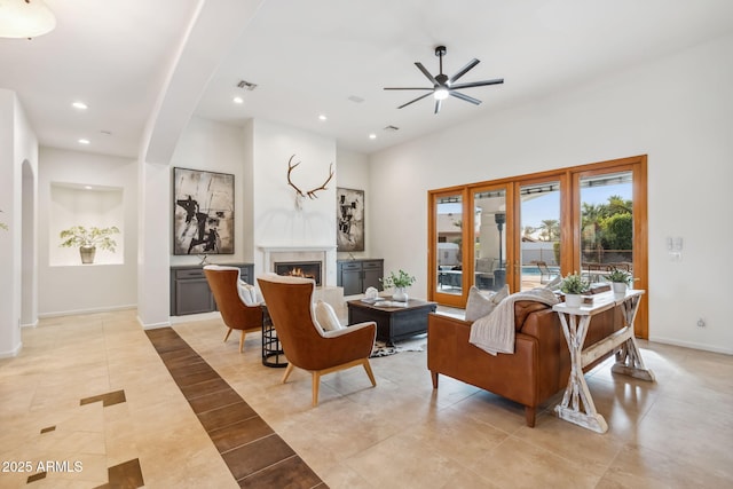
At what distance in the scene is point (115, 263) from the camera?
6938 millimetres

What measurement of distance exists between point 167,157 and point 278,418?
174 inches

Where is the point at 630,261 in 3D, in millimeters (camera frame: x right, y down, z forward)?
(3606, 235, 4695)

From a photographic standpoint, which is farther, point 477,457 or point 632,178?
point 632,178

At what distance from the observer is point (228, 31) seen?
8.95ft

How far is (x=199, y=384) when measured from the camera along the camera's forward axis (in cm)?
319

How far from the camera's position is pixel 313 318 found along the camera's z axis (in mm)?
2689

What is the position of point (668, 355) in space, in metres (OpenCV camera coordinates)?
(3.40, 1.25, 3.88)

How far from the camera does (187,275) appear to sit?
5.68 metres

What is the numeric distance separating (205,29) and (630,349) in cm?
473

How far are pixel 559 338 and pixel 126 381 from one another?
3835 millimetres

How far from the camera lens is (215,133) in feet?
21.0

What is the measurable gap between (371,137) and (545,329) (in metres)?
5.96

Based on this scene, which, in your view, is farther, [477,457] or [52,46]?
[52,46]

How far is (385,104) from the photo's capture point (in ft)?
18.6

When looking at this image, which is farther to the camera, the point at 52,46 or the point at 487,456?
the point at 52,46

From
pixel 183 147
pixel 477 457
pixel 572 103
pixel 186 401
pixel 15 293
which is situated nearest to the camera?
pixel 477 457

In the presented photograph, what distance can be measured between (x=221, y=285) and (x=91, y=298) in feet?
14.5

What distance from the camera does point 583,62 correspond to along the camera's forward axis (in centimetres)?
441

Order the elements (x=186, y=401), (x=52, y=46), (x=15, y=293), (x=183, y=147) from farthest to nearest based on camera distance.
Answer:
(x=183, y=147) > (x=15, y=293) > (x=52, y=46) > (x=186, y=401)

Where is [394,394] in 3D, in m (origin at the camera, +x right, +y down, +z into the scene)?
(0.24, 1.28, 2.93)

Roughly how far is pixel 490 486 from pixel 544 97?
5529 millimetres

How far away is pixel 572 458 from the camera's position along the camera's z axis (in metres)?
2.04
